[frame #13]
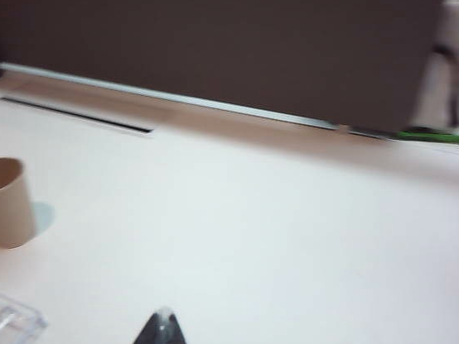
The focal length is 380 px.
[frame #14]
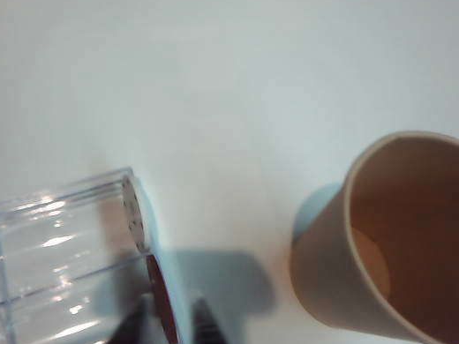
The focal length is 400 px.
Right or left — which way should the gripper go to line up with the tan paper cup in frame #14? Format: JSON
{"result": "right"}
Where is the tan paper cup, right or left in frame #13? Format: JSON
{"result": "left"}
